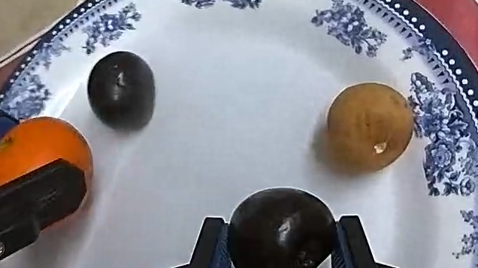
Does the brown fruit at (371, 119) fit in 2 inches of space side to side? Yes.
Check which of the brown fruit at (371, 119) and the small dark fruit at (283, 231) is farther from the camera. The brown fruit.
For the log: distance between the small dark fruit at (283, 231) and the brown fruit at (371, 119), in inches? 1.9 inches.
